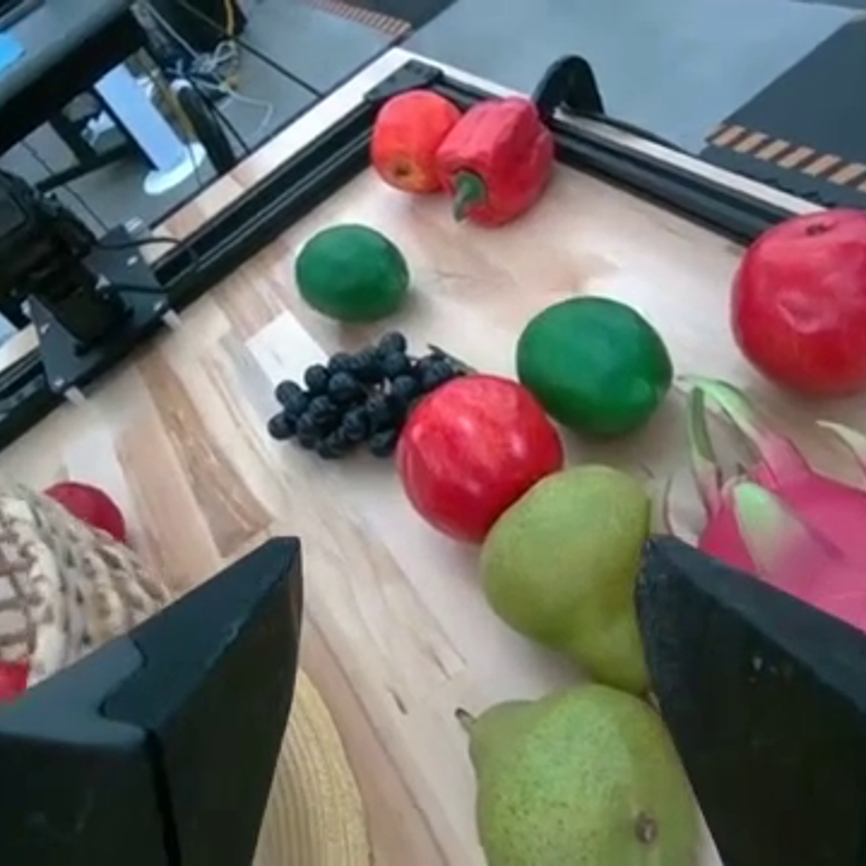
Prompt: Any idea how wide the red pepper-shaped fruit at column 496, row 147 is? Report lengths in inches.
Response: 3 in

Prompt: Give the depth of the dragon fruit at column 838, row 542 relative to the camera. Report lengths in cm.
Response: 25 cm

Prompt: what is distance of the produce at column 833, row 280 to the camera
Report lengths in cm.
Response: 33 cm

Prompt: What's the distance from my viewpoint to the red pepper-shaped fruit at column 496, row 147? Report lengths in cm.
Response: 53 cm

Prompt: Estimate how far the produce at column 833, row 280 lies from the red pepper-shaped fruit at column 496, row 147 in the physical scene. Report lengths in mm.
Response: 267 mm

